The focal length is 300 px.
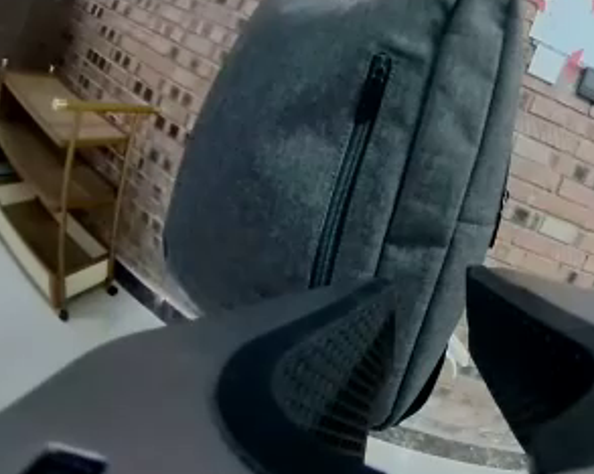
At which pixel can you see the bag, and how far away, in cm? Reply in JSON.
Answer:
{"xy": [363, 142], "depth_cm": 17.9}

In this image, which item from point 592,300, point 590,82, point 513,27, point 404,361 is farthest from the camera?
point 590,82

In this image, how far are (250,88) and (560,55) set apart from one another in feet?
2.713

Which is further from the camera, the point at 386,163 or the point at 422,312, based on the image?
the point at 422,312

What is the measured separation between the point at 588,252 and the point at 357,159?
90.8 centimetres

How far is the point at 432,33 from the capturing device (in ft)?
0.475

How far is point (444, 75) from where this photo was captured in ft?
0.485

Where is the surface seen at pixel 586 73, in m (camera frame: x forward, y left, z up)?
(0.468, -0.736, 0.387)

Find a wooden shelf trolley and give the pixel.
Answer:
(47, 203)

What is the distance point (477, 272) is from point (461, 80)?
12.4 cm

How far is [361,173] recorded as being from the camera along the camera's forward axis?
0.184 meters

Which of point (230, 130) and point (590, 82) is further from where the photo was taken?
point (590, 82)

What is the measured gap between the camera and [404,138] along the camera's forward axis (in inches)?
6.64

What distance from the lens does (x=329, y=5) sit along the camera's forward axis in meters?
0.178

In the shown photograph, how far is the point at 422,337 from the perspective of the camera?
0.695 ft

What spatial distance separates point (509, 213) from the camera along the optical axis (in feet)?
2.303

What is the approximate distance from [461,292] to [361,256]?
72 mm

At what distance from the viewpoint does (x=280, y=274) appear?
223mm

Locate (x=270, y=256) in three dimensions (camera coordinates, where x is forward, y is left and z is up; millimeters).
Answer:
(223, 17, -13)
